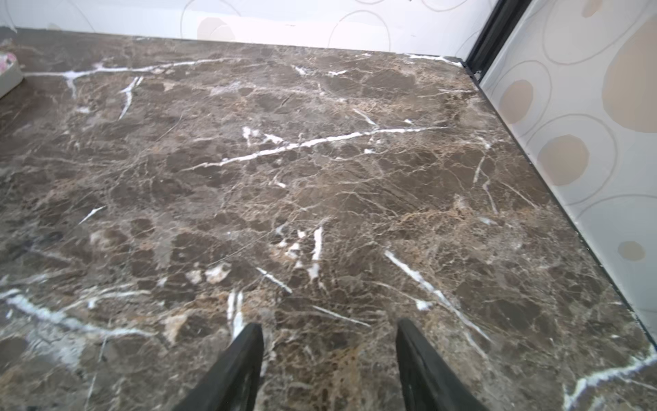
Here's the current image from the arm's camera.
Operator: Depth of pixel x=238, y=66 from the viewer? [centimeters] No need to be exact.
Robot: approximately 30 centimeters
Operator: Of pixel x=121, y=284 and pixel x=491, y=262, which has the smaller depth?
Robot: pixel x=121, y=284
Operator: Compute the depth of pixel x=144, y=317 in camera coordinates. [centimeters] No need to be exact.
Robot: approximately 14 centimeters
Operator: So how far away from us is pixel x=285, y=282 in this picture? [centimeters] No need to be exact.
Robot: approximately 16 centimeters
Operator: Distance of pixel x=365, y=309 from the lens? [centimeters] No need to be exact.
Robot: approximately 16 centimeters
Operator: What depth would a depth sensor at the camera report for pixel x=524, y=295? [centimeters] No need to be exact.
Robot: approximately 17 centimeters
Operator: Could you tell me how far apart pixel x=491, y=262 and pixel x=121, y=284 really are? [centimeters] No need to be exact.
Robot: approximately 27 centimeters
